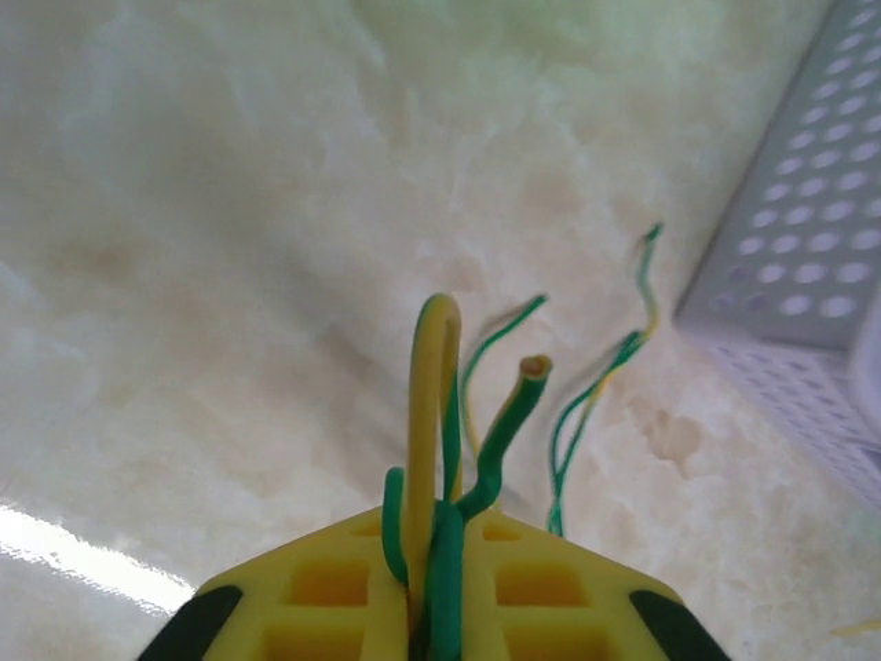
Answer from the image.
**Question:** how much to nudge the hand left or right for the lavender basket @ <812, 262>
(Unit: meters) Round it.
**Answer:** For the lavender basket @ <812, 262>: 0.15 meters right.

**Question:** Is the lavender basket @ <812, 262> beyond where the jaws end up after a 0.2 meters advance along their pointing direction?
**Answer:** no

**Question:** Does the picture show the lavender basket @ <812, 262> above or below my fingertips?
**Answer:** The lavender basket @ <812, 262> appears above the fingertips in the picture.

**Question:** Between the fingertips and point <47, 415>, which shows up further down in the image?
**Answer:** In the image, the fingertips appear further down.

